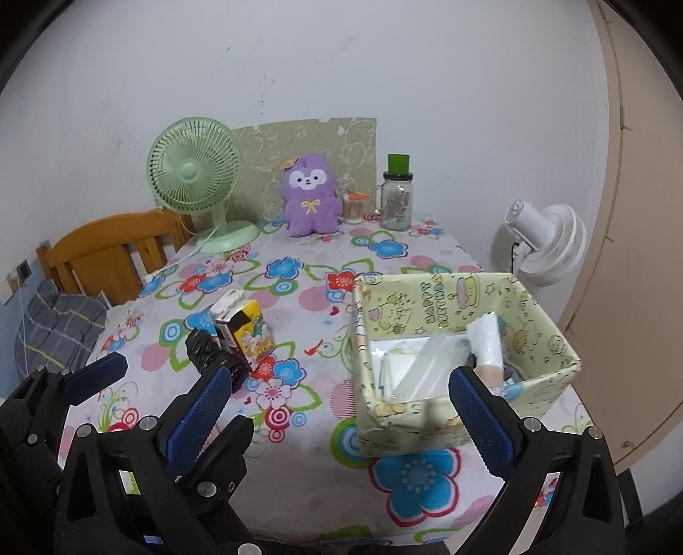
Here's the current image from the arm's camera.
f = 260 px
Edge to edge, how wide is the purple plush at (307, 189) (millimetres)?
125 millimetres.
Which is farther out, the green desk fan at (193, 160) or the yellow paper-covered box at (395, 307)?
The green desk fan.
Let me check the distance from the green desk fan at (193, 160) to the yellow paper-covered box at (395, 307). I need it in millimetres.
462 millimetres.
